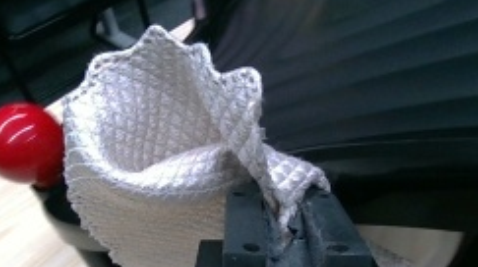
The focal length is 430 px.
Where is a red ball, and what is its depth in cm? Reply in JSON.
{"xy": [20, 142], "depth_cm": 15.9}
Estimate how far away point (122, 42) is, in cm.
171.7
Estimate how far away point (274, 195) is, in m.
0.098
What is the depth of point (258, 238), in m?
0.082
